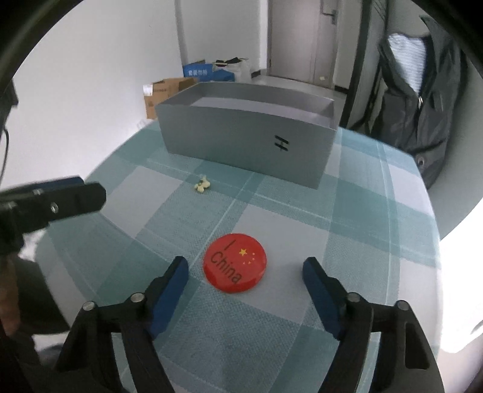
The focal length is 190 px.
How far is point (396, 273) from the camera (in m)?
0.109
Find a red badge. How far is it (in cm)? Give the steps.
Location: (235, 259)
Endpoints: (203, 263), (266, 263)
Size in the image = 266 − 203 = 63 px
Actual size ≈ 4.1 cm
Depth = focal length × actual size ÷ size in the image = 190 × 4.1 ÷ 63 = 12.4 cm
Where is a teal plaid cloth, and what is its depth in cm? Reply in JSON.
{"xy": [368, 224], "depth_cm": 14.0}
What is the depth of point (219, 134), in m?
0.161
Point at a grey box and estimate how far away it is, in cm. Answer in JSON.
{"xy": [279, 133], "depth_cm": 13.8}
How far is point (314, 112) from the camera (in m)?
0.192
